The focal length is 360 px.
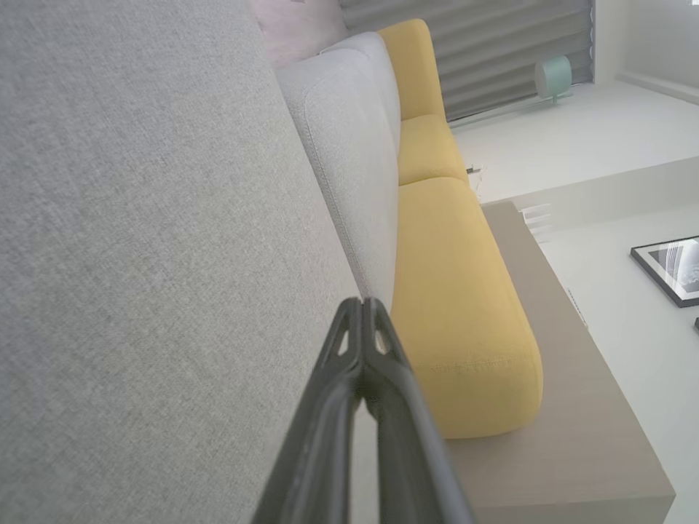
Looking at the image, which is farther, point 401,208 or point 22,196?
point 401,208

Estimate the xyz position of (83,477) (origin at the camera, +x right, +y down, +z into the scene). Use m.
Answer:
(-0.098, 0.079, 0.126)

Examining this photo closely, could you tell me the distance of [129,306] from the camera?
0.509ft

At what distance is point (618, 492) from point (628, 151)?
1967mm

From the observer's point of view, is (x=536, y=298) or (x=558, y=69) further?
(x=558, y=69)

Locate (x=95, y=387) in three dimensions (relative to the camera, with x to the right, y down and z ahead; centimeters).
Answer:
(-9.8, 4.9, 13.6)

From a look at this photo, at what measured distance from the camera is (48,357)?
4.84 inches

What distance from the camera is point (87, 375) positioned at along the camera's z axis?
13.4 cm

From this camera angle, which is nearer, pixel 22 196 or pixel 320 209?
pixel 22 196

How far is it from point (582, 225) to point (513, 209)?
18.78 inches

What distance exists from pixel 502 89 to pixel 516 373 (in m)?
3.458

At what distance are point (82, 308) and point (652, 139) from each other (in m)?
2.749

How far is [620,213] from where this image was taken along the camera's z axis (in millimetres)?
1918

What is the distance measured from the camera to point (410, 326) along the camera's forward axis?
2.962 feet

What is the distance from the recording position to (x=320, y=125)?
24.13 inches

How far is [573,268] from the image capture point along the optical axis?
1742mm

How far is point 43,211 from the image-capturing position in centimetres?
13.1

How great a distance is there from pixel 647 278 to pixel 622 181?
0.589 metres

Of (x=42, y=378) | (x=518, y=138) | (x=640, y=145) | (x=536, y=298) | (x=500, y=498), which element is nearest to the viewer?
(x=42, y=378)

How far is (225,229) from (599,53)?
4.099m

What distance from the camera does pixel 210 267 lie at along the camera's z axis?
207 mm

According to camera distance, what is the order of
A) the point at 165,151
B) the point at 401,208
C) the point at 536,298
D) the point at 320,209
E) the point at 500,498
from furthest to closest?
the point at 401,208, the point at 536,298, the point at 500,498, the point at 320,209, the point at 165,151

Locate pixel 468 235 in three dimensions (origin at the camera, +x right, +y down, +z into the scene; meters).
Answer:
(0.401, -0.089, 1.190)
